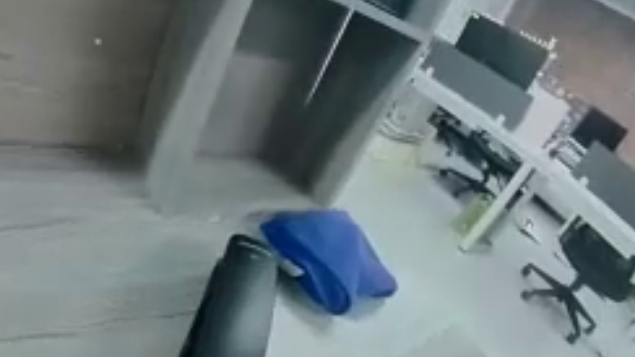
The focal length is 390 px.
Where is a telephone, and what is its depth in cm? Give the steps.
Position in the image: (225, 311)
Edges: (199, 308), (273, 324)
Span in the image = √((273 - 199)² + (324 - 308)²) = 76 px
True span ≈ 5.8 cm
Distance = focal length × true span / span in the image = 390 × 5.8 / 76 = 29.8 cm
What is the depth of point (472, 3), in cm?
407.3
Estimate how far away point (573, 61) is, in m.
3.738
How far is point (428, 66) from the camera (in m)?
2.647
